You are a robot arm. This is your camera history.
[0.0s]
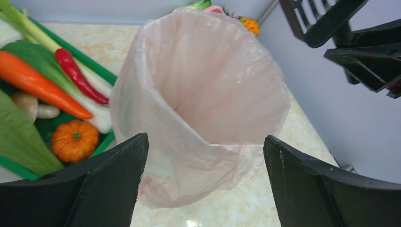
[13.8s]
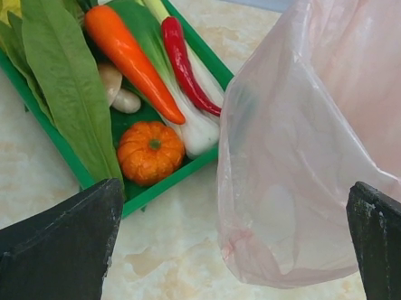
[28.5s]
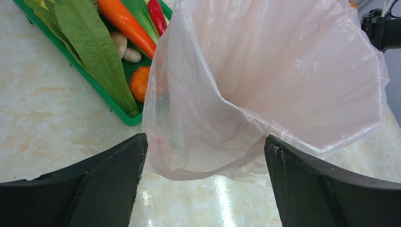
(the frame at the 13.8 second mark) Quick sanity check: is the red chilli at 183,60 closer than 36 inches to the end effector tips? Yes
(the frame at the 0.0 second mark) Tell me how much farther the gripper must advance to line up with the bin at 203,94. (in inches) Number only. 8.3
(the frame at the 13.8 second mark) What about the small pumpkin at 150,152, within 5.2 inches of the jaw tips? No
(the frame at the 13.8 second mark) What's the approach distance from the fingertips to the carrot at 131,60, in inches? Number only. 11.2
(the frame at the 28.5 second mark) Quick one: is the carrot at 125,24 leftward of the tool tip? Yes
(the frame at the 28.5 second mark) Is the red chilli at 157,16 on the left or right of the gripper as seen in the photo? left
